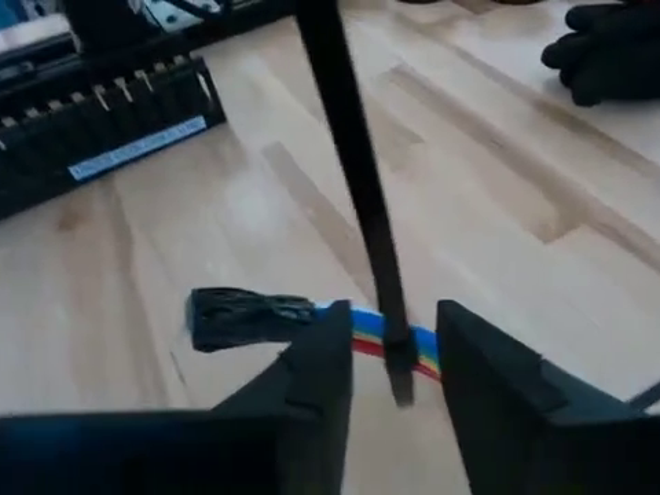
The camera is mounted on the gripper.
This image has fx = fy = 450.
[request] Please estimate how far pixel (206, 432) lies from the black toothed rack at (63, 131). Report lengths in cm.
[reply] 29.8 cm
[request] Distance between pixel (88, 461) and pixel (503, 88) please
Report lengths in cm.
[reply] 32.2 cm
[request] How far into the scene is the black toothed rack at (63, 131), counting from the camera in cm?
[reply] 27.7 cm
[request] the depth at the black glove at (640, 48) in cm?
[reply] 23.6 cm
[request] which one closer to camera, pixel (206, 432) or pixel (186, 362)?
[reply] Pixel (206, 432)
